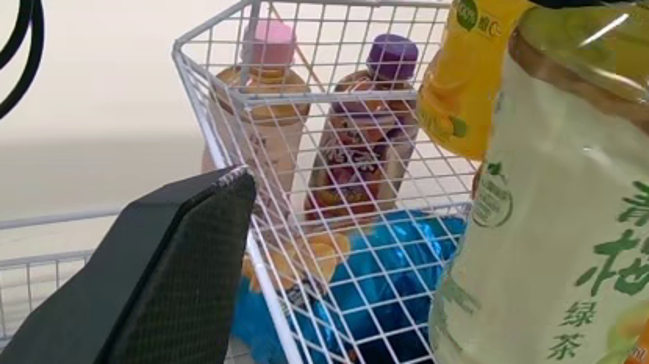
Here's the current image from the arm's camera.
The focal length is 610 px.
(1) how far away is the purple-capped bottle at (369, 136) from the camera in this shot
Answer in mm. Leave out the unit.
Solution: 387
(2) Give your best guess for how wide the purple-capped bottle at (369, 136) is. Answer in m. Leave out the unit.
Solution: 0.058
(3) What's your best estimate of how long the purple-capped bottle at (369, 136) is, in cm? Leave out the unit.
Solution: 11.6
